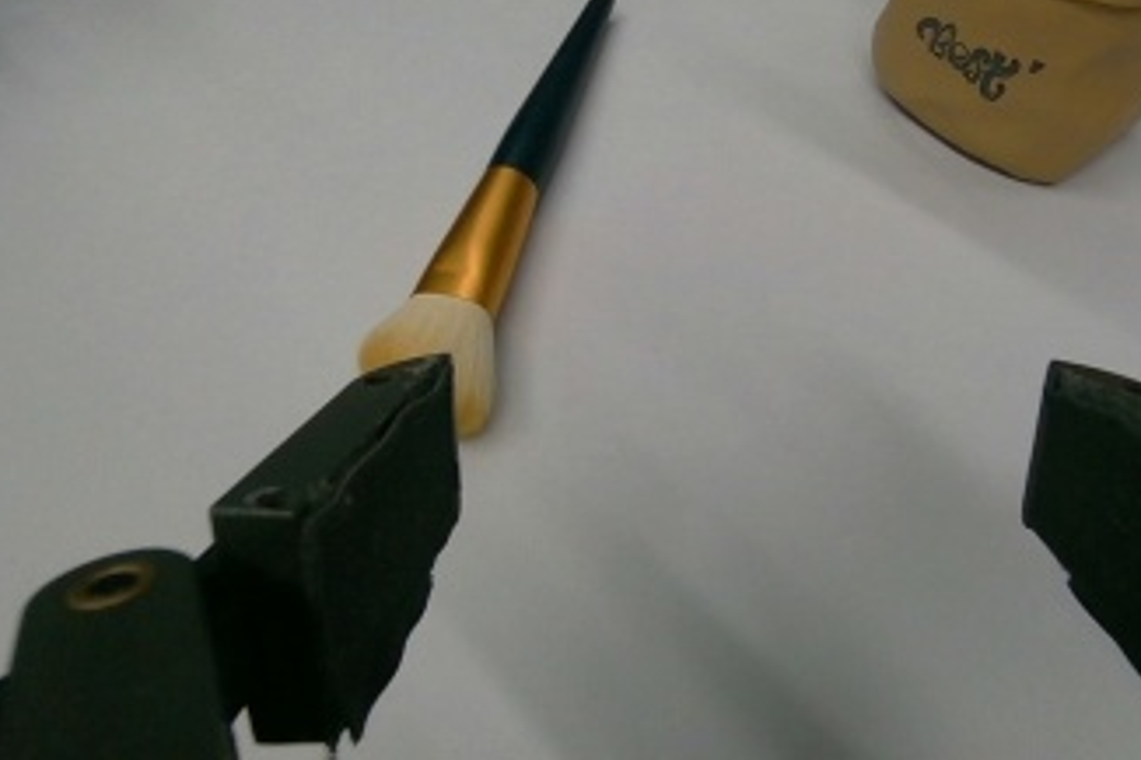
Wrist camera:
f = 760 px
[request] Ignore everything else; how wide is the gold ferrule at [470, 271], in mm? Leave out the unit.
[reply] 19
